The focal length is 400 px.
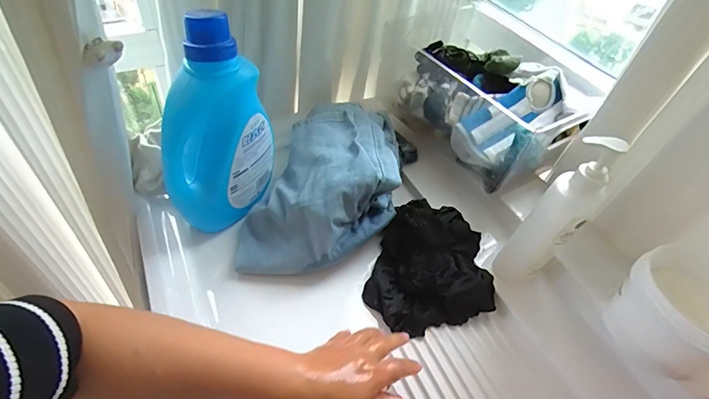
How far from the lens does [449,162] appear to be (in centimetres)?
73.0

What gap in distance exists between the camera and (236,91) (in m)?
0.470

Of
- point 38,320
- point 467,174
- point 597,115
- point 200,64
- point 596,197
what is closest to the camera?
point 38,320

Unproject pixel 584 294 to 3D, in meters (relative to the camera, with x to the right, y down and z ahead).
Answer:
(0.300, 0.125, 0.555)

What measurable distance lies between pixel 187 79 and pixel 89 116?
0.573 feet

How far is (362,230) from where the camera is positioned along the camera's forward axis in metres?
0.569

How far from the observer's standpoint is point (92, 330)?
30.4 centimetres

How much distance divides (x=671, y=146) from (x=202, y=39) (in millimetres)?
557

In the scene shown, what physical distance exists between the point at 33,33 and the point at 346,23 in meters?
0.454

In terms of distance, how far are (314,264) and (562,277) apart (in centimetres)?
33.7

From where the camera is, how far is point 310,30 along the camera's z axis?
2.238 ft

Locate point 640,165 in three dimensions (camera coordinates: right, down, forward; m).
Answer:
(0.364, -0.045, 0.547)

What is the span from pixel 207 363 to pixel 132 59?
710 millimetres

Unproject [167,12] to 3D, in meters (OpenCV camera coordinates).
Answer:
(-0.255, -0.255, 0.517)

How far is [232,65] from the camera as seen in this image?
0.448 metres

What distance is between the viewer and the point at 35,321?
28.2 cm

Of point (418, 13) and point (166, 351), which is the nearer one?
point (166, 351)

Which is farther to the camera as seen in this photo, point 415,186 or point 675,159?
point 415,186

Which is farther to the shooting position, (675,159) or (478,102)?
(478,102)

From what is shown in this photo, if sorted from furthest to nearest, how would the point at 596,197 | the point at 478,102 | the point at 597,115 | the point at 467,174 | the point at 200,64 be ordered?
the point at 467,174 > the point at 478,102 > the point at 597,115 > the point at 596,197 > the point at 200,64

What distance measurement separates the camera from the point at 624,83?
1.711ft

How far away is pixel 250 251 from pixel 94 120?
0.911ft

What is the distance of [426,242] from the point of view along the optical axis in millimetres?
572
